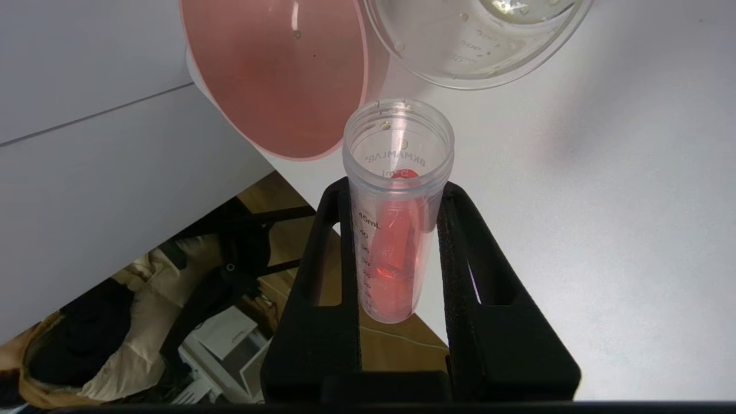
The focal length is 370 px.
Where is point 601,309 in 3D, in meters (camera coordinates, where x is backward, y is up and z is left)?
(-0.274, -0.079, -0.177)

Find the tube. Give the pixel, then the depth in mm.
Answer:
(396,241), 118 mm

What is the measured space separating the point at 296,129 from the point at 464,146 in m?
0.125

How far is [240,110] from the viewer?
0.913ft

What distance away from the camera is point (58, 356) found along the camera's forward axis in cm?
83.6

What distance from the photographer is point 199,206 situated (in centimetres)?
72.6

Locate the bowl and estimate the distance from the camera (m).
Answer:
[276, 75], 0.293 m

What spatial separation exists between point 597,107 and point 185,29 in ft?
0.874

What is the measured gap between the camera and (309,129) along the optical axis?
0.279 meters

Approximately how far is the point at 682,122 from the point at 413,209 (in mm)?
182

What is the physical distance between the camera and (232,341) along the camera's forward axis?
255.7cm

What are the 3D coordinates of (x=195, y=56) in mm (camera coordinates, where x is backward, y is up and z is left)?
(-261, 105, 120)

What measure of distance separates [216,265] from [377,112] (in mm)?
1038

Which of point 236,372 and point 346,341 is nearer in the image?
point 346,341

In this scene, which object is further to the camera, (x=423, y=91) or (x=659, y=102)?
(x=423, y=91)

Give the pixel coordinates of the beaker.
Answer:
(478, 39)

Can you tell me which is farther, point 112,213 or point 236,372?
point 236,372

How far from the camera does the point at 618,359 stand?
28.7cm

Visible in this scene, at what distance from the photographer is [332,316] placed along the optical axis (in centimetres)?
7.8

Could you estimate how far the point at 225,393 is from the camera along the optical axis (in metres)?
2.412
